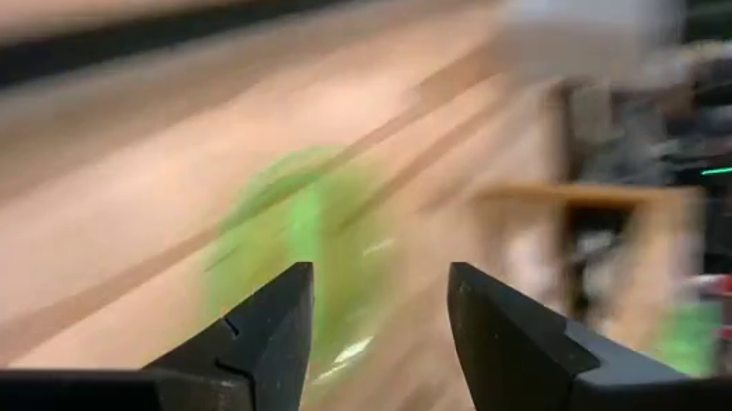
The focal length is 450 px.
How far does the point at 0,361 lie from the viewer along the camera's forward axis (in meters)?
0.171

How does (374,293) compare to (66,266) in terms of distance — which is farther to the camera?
(374,293)

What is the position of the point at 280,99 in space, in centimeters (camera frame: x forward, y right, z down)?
(26.9, -5.2, -6.4)

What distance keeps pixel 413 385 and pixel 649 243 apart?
0.225 meters

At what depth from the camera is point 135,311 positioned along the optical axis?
21.1cm

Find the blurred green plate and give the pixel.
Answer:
(301, 257)

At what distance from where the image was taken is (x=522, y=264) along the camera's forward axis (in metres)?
0.583

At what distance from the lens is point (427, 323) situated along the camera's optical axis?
0.421 m

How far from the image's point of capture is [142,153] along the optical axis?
8.20 inches

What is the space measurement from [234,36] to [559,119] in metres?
0.542

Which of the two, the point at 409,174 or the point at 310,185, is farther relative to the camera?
the point at 409,174

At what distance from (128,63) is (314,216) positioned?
14.2 centimetres

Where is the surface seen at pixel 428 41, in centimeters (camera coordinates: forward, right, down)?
(38.7, 5.3, -14.1)

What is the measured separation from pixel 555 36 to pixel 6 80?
1.486 ft

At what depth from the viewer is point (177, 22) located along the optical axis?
0.686 ft

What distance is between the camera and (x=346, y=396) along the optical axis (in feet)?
1.109

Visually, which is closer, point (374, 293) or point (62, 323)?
point (62, 323)

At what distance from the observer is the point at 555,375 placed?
64mm
